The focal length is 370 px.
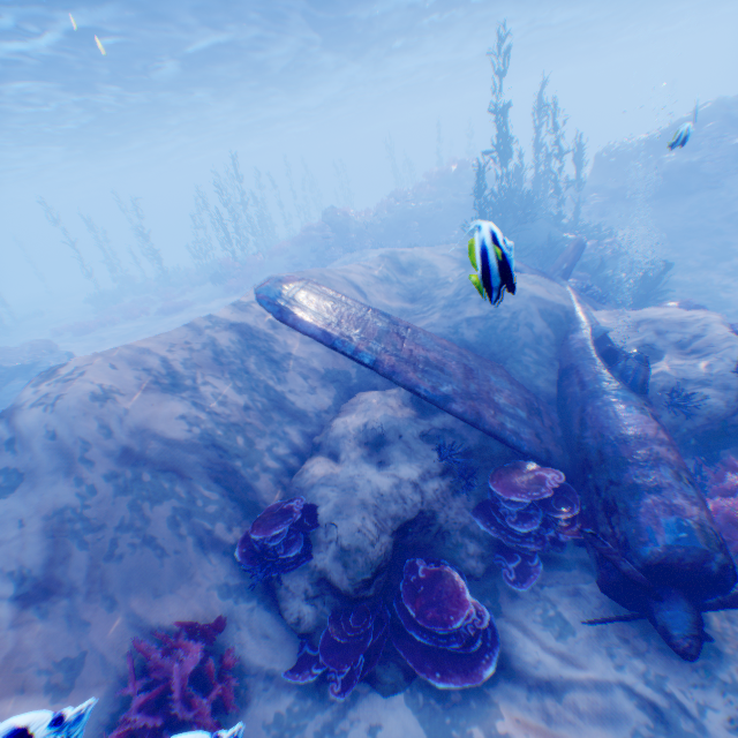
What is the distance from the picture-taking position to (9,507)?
5141 millimetres

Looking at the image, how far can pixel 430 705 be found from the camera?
4.51 meters

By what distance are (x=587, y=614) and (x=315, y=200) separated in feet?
158

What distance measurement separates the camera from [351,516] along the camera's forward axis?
5199mm

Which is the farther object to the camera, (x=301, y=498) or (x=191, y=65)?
(x=191, y=65)

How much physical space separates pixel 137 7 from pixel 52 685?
21304 mm

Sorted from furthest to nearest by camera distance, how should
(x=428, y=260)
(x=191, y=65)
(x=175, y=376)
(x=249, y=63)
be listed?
(x=249, y=63) → (x=191, y=65) → (x=428, y=260) → (x=175, y=376)

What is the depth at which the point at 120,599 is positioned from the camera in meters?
4.93

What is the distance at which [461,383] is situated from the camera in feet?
22.1

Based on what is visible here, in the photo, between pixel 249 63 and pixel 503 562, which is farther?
pixel 249 63

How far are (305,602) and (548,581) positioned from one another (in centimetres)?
359

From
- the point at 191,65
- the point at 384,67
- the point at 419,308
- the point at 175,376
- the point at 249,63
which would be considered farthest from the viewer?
the point at 384,67

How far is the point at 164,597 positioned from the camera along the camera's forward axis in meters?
5.09

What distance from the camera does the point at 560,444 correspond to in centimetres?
672

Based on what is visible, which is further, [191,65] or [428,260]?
[191,65]

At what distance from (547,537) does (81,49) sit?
25.5 m

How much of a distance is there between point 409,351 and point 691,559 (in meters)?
4.65

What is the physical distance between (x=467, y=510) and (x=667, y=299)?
12.9 meters

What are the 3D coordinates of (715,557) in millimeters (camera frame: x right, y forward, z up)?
(3995, 4254, -2173)

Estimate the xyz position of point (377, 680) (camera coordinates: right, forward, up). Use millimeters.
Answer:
(111, 4742, -4009)

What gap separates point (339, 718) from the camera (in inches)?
175

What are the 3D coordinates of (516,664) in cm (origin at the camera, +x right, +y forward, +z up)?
(187, 470, -376)

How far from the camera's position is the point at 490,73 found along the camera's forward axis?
46.0 m
